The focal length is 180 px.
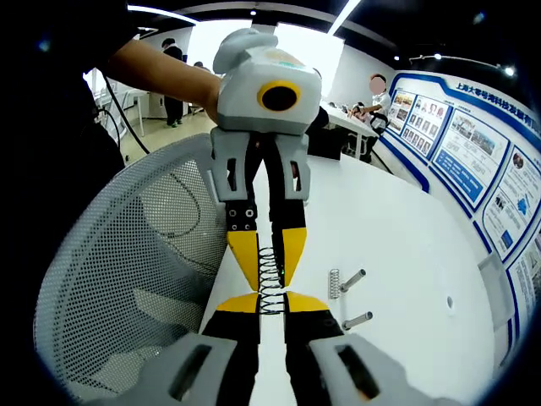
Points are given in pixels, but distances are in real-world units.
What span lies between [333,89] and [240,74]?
15.577ft

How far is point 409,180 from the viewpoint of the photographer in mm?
2442

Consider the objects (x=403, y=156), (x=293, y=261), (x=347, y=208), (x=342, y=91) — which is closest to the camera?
(x=293, y=261)

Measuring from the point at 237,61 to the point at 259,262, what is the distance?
0.479ft

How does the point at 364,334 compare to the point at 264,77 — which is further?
the point at 364,334

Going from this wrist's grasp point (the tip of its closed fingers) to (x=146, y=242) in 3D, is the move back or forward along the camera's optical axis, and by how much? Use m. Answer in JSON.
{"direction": "forward", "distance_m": 0.052}

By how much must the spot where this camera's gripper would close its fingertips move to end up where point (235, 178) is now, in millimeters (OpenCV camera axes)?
(-32, -84, 2)

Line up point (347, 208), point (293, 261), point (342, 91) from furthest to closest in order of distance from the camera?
point (342, 91), point (347, 208), point (293, 261)

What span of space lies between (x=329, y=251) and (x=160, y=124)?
3.57 meters

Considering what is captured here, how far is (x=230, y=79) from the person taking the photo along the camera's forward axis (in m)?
0.09

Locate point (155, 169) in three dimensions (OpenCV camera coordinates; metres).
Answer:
(-0.147, -0.050, 0.183)

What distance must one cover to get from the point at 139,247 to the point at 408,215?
0.74 m

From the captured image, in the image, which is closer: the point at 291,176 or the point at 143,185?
the point at 291,176

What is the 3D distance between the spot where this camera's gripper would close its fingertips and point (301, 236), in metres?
0.04

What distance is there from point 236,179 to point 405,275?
41.5 centimetres

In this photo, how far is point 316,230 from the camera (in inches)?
13.93

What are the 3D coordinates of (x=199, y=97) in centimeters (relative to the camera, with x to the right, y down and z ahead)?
(-9.1, -13.8, 17.6)

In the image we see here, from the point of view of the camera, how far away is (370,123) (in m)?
2.14

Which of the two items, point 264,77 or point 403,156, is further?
point 403,156

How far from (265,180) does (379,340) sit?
429 millimetres

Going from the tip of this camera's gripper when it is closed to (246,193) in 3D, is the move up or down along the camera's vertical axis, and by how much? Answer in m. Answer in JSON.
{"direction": "up", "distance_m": 0.073}

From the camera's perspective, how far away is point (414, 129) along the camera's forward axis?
231.6 centimetres

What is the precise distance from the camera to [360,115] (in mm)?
2303

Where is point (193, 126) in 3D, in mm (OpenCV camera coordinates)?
(-1414, -1461, 2670)

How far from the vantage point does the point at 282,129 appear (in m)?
0.14

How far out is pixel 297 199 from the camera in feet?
0.46

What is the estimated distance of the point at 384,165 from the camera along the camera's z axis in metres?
3.33
